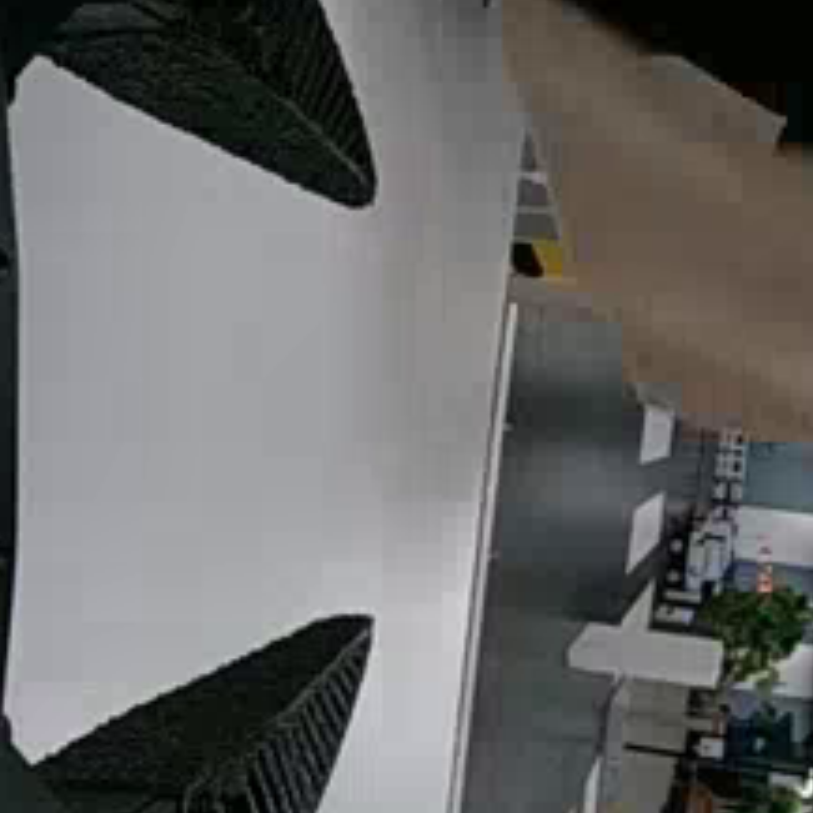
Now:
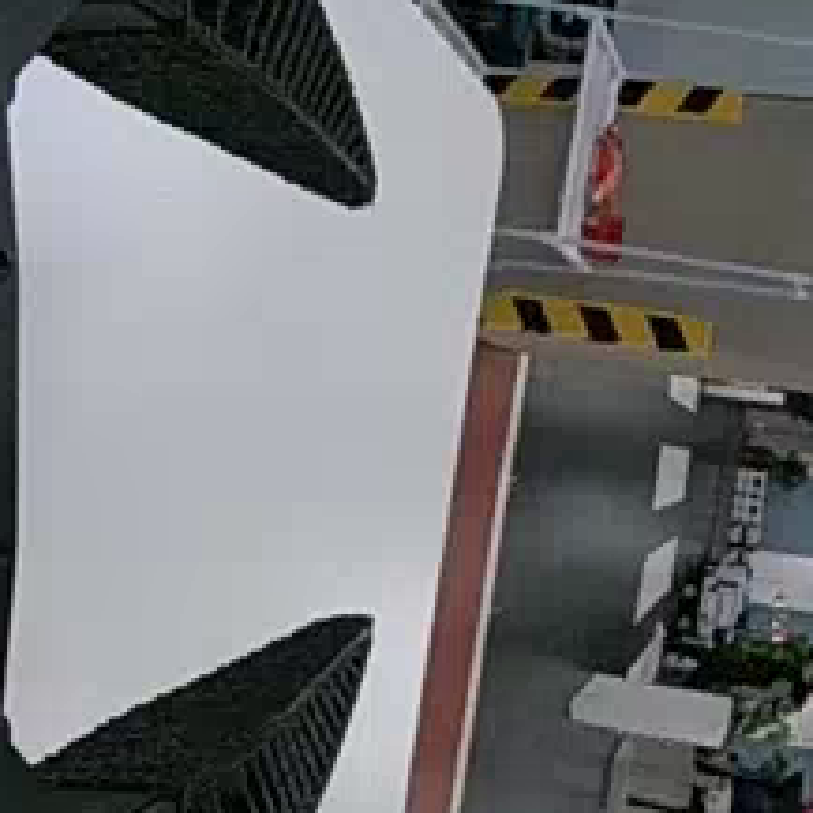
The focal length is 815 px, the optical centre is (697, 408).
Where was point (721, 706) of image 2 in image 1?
[714, 650]
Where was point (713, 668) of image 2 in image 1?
[703, 620]
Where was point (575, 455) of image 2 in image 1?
[562, 417]
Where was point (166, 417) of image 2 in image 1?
[299, 243]
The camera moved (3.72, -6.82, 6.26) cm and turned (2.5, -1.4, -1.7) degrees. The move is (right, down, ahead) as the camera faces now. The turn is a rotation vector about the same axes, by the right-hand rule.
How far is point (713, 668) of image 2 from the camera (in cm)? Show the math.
In image 1: (703, 620)
Lens distortion: small
With the camera's turn undone = (703, 620) rotated by (-2.5, 1.4, 1.7) degrees = (716, 659)
Disparity in y = 659 − 668 = -9 px, too small to triangulate
Estimated depth ≈ 904.7 cm
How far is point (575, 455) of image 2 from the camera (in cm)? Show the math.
In image 1: (562, 417)
Lens distortion: small
With the camera's turn undone = (562, 417) rotated by (-2.5, 1.4, 1.7) degrees = (581, 449)
Disparity in x = 581 − 575 = 6 px, too small to triangulate
Estimated depth ≈ 409.0 cm
